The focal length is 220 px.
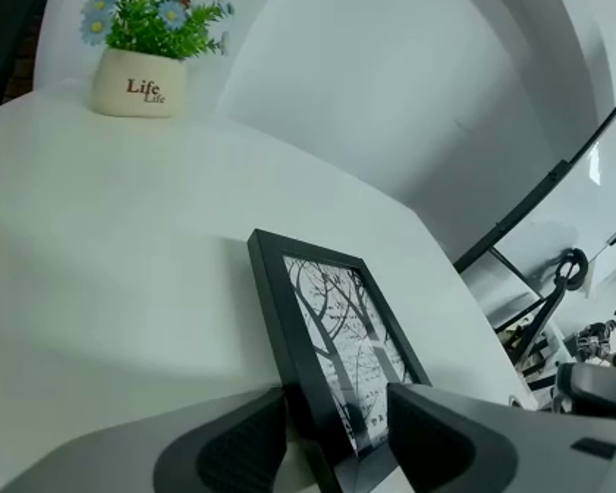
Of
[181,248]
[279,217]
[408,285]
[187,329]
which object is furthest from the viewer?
[408,285]

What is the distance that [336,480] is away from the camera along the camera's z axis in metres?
0.061

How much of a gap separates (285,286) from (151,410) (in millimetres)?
87

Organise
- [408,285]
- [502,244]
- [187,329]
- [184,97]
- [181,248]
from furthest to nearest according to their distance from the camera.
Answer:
[502,244]
[184,97]
[408,285]
[181,248]
[187,329]

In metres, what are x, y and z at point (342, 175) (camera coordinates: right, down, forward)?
(0.068, -0.146, 0.445)

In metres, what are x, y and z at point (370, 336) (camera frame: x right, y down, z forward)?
(0.038, 0.056, 0.126)

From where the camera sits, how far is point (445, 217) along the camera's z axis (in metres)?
0.802

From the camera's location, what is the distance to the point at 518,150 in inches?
23.68

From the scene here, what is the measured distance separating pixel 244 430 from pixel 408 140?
72.6 centimetres

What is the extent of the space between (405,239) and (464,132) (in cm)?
52.2

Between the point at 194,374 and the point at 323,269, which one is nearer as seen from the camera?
the point at 194,374

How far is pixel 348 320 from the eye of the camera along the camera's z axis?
0.124m

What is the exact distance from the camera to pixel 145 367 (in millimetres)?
82

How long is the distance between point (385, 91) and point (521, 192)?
794mm

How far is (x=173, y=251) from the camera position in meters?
0.135

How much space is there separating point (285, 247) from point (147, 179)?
13.9 centimetres

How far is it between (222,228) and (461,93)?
73.3cm

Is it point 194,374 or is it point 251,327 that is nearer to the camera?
point 194,374

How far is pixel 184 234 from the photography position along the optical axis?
0.491 feet

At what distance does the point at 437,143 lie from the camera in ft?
1.965

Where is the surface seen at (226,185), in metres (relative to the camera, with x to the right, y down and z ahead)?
(-0.080, -0.061, 0.217)

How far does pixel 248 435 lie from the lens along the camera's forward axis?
5.7 centimetres

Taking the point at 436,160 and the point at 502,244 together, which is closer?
the point at 502,244
